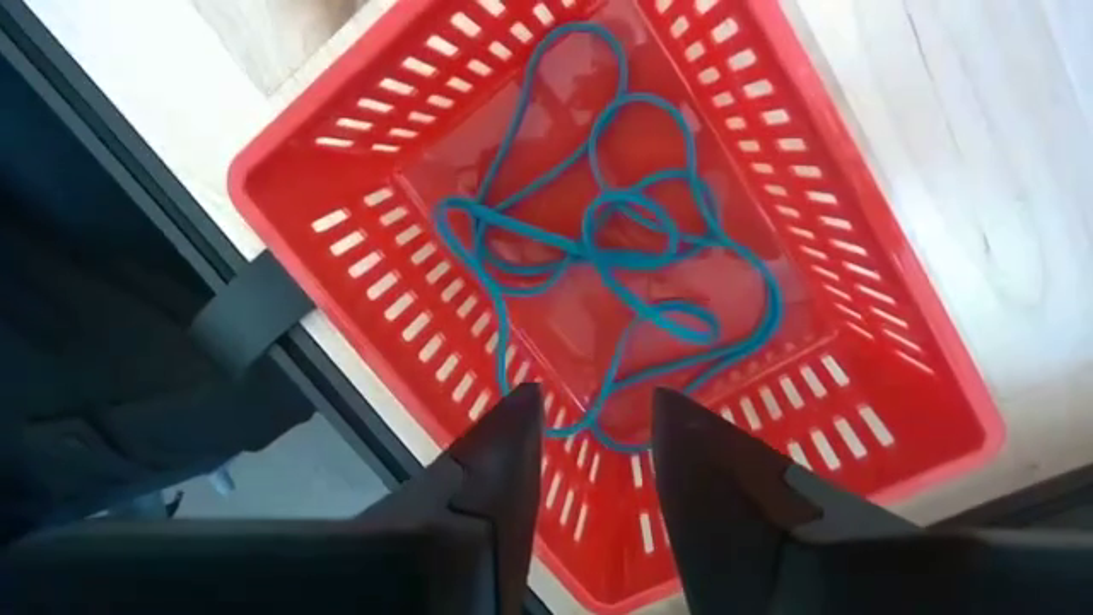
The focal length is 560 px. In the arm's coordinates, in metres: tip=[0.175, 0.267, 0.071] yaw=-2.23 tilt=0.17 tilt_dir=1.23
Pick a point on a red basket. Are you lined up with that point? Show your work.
Red basket: pixel (859, 393)
Where the gripper would land: (618, 277)
Error right in the picture ≈ 0.068 m
Error up in the picture ≈ -0.021 m
Picture right, in the arm's axes = (cos(yaw), sin(yaw)) = (cos(-2.23), sin(-2.23)) = (-0.612, -0.790)
Picture up, in the arm's axes = (-sin(yaw), cos(yaw)) = (0.790, -0.612)
Move = error right × picture right + error up × picture up = 0.068 × (-0.612, -0.790) + (-0.021) × (0.790, -0.612) = (-0.058, -0.041) m
New position = tip + move = (0.175, 0.267) + (-0.058, -0.041) = (0.117, 0.226) m
Distance to move = √((-0.058)² + (-0.041)²) = 0.071 m
Lined up (within 0.02 m)? 0.071 ≥ 0.02, so no
